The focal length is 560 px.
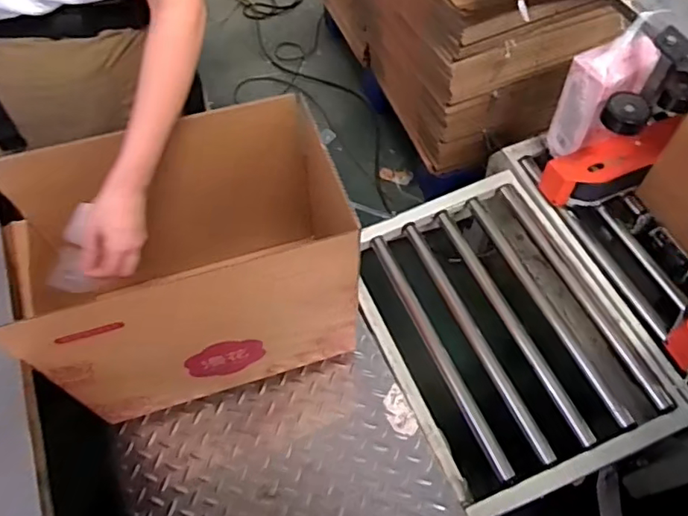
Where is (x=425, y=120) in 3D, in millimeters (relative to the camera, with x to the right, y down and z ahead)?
(227, -379, 1526)

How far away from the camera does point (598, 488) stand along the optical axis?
1288mm

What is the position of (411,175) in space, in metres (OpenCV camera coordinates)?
(0.219, -0.265, 1.783)

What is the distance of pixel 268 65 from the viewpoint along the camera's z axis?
6.898ft

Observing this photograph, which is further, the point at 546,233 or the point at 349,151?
the point at 349,151

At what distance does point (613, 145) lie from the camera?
3.555 ft

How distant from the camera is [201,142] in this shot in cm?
80.0

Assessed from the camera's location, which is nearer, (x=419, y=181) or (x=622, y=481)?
(x=622, y=481)

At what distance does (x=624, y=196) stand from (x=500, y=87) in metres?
0.45

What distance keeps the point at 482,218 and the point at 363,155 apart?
77.9cm

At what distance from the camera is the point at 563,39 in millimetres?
1345

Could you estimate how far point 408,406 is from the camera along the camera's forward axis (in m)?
0.97

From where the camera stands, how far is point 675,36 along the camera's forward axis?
844 millimetres

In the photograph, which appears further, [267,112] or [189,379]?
[189,379]

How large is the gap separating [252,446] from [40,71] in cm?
63.4

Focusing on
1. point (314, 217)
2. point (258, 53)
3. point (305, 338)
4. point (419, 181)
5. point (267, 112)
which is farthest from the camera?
point (258, 53)

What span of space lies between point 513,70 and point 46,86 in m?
1.06

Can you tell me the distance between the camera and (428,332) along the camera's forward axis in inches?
43.44

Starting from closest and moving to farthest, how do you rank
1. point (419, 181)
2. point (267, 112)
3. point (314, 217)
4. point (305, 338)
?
point (267, 112) → point (305, 338) → point (314, 217) → point (419, 181)

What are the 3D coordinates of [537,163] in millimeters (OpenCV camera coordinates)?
(419, -205, 1199)

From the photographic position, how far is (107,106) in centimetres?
77.3

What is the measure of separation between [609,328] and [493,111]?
699mm

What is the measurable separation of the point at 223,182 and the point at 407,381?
496 millimetres
